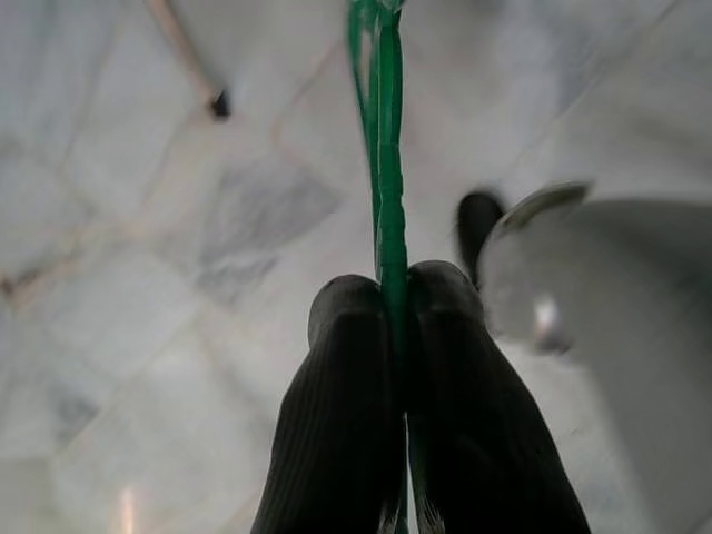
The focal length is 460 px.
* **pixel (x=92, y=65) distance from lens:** 652 mm
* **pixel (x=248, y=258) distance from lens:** 665 mm
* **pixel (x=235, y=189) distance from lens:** 648 mm
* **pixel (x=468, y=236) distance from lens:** 598 mm
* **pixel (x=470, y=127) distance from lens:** 581 mm
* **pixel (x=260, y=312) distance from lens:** 679 mm
